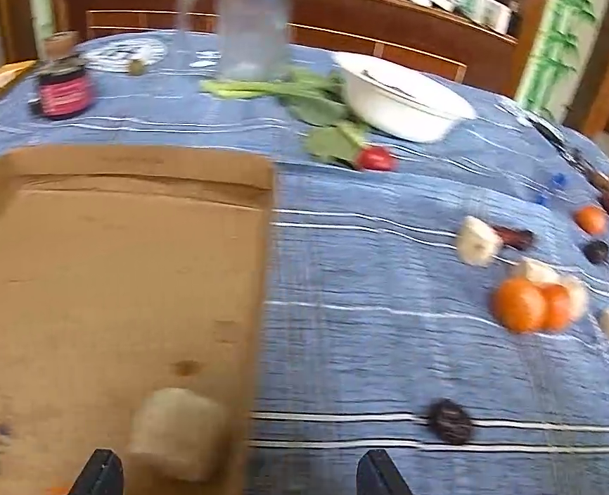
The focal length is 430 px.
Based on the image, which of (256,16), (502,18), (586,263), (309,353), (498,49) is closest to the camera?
(309,353)

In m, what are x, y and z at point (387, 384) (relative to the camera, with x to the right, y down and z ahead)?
(0.044, 0.069, 0.214)

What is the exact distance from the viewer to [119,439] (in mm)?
163

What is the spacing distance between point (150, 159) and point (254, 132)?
0.410 ft

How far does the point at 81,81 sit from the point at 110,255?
243 millimetres

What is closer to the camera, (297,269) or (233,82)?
(297,269)

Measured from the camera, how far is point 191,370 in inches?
7.78

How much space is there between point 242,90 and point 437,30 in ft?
2.178

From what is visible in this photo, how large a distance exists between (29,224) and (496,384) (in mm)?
320

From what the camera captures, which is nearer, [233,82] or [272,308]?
[272,308]

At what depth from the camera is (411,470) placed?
0.592 ft

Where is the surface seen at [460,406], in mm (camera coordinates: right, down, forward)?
(82, 76, 199)

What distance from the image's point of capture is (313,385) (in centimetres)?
20.7

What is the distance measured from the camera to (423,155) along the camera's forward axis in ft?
1.362

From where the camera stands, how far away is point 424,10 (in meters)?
0.852

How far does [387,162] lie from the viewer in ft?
1.156

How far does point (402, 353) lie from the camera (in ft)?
0.761

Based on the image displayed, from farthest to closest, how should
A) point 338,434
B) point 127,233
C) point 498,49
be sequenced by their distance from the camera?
point 498,49 > point 127,233 > point 338,434

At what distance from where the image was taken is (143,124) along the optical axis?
380 millimetres

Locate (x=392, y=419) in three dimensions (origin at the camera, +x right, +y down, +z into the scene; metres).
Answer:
(0.046, 0.082, 0.199)

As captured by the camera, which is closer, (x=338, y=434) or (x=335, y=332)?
(x=338, y=434)

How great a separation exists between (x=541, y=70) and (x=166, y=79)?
1.011 metres

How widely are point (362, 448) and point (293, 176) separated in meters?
0.214
